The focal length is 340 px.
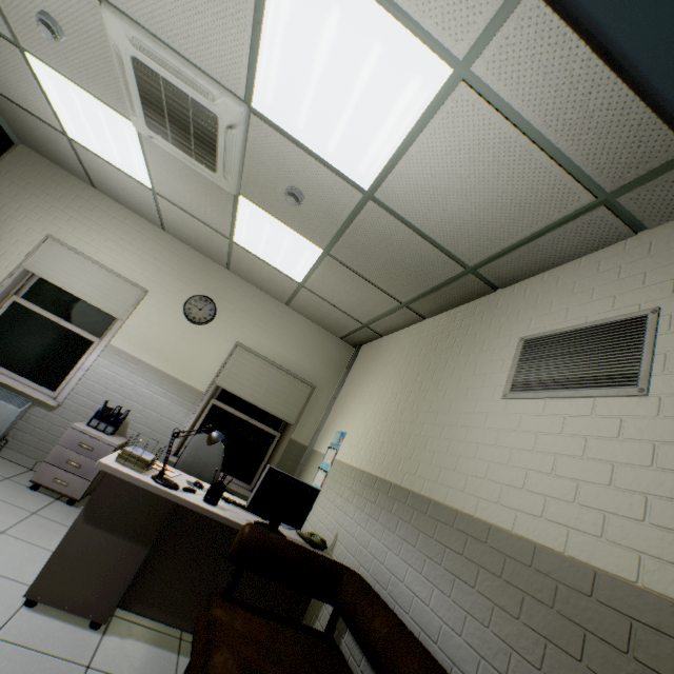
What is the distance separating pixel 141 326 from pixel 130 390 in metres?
0.84

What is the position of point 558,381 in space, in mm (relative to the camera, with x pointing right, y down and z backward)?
(1167, 236, -1774)

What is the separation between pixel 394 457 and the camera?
2.77 metres

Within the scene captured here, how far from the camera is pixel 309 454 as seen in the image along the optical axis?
182 inches

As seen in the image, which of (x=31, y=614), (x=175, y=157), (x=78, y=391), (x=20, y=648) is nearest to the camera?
(x=20, y=648)

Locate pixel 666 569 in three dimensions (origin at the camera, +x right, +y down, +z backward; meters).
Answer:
(1.05, 0.74, -1.07)

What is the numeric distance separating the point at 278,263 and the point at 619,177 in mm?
3217

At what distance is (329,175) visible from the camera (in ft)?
8.15

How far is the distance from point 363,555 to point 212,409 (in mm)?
3054

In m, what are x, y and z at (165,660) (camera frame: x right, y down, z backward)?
(-1.09, 2.07, -2.15)

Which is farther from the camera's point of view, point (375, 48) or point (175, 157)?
point (175, 157)

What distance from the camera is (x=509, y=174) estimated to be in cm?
188

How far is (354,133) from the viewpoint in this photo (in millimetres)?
2088

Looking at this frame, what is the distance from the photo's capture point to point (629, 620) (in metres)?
1.08

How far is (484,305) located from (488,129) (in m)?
1.42

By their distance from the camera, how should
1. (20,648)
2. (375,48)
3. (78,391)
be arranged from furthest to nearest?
(78,391) > (20,648) > (375,48)

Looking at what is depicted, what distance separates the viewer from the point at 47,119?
3.58 meters

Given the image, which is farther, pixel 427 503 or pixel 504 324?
pixel 504 324

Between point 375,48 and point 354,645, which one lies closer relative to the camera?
point 375,48

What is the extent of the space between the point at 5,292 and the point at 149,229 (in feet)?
5.93

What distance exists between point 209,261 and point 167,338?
1.26 metres

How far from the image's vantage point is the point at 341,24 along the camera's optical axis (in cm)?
161

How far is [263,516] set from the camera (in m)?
2.85
